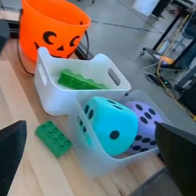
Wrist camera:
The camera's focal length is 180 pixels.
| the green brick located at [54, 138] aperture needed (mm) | 36 |
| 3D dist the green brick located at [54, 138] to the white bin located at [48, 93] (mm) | 86 |
